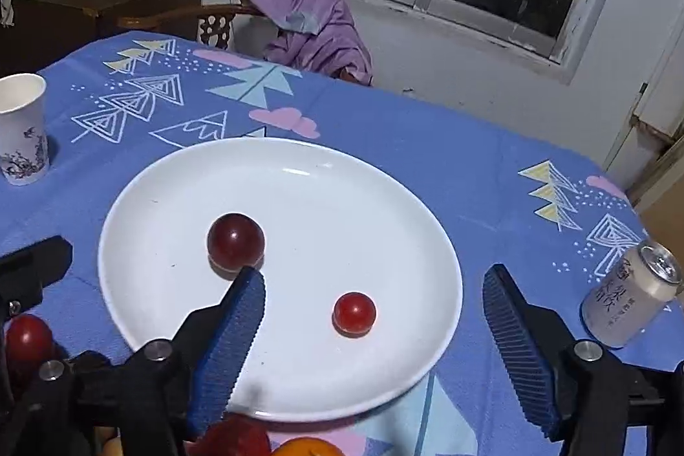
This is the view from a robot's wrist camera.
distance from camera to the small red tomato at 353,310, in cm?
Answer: Approx. 24 centimeters
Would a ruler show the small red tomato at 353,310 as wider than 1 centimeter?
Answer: Yes
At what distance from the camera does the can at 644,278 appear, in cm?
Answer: Approx. 26 centimeters
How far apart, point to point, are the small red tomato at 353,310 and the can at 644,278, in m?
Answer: Approx. 0.23 meters
